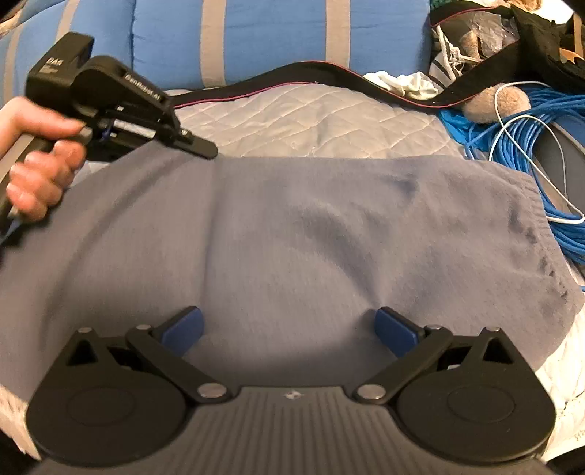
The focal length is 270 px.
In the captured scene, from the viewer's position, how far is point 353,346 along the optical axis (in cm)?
11.7

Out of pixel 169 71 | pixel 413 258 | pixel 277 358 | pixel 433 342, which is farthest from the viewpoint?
pixel 169 71

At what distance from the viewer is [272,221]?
149mm

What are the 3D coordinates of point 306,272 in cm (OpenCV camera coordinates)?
(0.8, 1.3, 13.4)

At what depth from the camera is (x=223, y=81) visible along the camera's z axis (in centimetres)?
40.9

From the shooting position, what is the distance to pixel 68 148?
14.5cm

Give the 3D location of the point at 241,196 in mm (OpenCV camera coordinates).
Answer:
(-31, -31, 162)

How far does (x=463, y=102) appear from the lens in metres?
0.33

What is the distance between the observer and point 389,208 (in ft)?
0.49

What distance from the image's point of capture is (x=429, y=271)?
0.13 meters

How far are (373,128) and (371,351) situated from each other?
28.5 centimetres

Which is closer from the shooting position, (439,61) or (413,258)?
(413,258)

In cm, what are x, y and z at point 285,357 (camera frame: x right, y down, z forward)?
(-0.2, 5.0, 11.5)

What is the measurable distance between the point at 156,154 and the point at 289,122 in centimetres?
18.5

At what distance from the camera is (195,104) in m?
0.37

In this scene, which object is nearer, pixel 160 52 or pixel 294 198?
pixel 294 198

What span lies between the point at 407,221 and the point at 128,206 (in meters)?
0.17

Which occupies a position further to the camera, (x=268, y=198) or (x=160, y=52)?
(x=160, y=52)

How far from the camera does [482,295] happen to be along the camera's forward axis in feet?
0.39

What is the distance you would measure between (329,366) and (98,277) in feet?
0.44

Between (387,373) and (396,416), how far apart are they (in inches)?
0.65

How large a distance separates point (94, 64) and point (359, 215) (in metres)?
0.20

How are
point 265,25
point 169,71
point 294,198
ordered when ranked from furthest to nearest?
point 169,71 → point 265,25 → point 294,198
